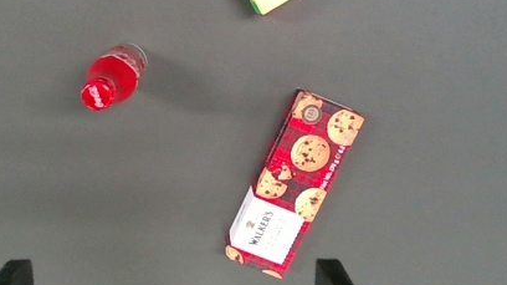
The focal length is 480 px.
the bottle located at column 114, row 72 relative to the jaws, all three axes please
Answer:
Left by 75mm / up by 43mm / forward by 323mm
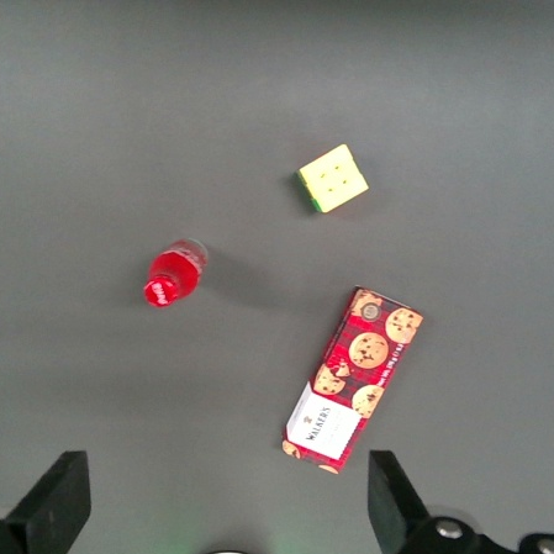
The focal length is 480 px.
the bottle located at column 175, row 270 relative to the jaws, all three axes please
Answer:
Left by 68mm / up by 38mm / forward by 318mm
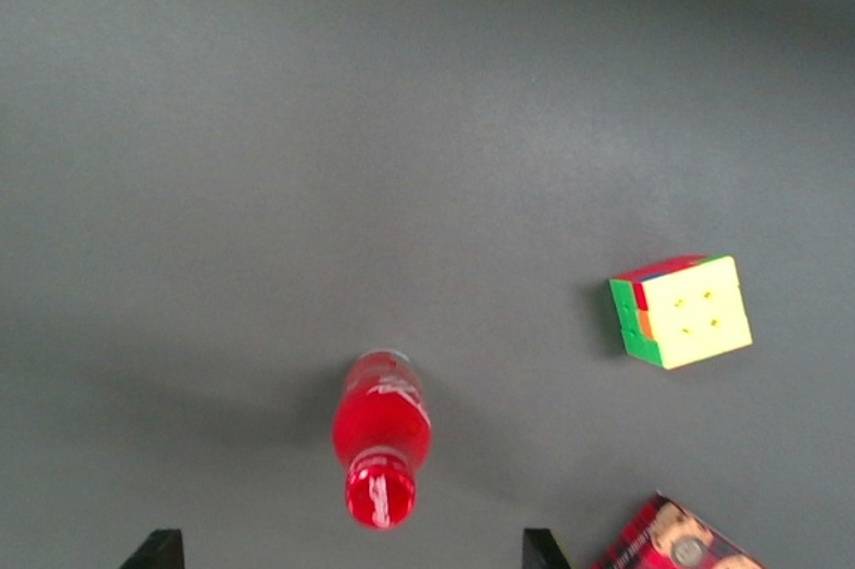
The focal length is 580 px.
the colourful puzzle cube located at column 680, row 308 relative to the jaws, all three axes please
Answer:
Right by 189mm / up by 49mm / forward by 202mm
